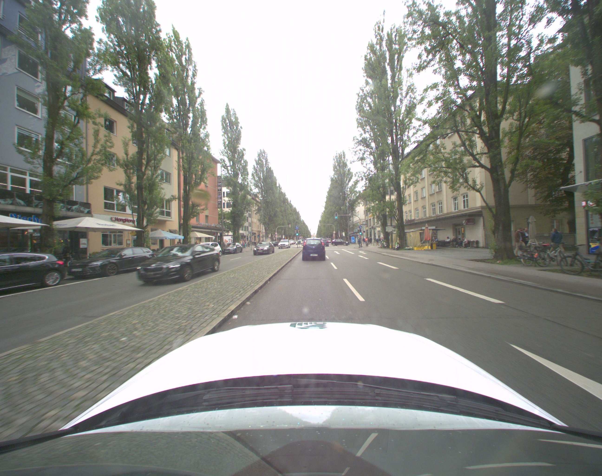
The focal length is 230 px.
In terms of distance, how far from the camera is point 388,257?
59.8ft

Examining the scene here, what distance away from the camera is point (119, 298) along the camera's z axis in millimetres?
6368

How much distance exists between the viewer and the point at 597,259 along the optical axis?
7.81 meters

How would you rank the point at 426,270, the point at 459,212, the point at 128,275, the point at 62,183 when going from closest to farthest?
the point at 426,270, the point at 128,275, the point at 62,183, the point at 459,212

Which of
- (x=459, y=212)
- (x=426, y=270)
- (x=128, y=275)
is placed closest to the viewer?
(x=426, y=270)

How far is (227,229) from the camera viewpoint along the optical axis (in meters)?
48.5

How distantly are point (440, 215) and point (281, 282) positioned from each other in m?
30.4

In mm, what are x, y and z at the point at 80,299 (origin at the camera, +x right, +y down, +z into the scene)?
(-6482, 1784, 6480)

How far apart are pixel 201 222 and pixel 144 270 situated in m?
29.6

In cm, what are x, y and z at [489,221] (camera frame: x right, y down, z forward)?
(1051, -87, 1282)

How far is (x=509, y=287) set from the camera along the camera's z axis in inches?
263

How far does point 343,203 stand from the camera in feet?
241

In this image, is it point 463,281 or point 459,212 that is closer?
point 463,281

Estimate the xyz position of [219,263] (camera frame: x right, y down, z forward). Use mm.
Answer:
(-4468, 1362, 11725)

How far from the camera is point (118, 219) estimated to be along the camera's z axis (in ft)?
80.2

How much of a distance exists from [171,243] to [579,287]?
39357mm

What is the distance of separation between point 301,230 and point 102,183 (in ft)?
86.5

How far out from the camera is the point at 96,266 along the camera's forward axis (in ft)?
35.9

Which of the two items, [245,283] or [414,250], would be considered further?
[414,250]

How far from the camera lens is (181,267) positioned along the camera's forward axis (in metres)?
8.93

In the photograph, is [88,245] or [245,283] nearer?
[245,283]

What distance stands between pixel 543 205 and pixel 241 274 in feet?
79.6

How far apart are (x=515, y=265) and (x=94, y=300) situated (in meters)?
16.4
